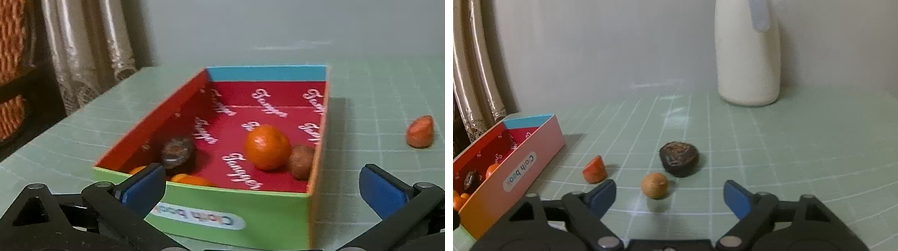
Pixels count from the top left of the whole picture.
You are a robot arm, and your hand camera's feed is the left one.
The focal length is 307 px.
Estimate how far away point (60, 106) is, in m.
0.716
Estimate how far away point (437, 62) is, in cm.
51.5
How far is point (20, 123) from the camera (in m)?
0.660
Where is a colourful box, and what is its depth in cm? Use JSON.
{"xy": [223, 216], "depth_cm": 18.9}
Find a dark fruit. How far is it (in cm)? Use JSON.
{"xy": [178, 154], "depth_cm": 28.5}
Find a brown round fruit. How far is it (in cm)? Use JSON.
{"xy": [301, 161], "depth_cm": 25.3}
